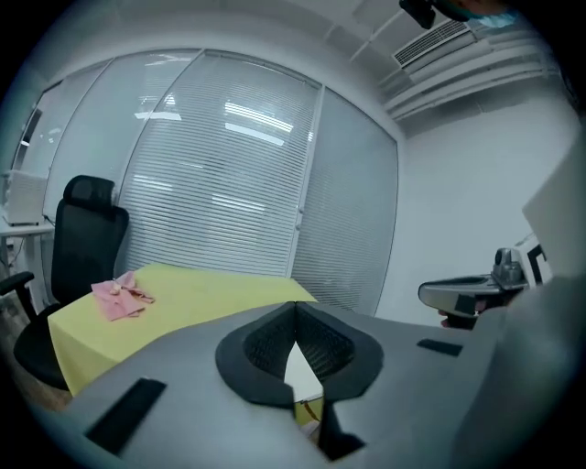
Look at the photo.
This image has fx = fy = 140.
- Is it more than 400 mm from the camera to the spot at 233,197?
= Yes.
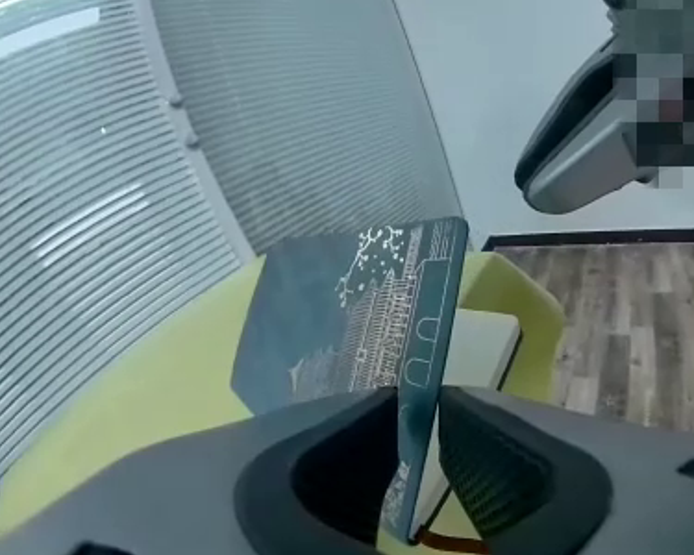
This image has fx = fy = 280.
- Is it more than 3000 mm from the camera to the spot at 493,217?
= No.
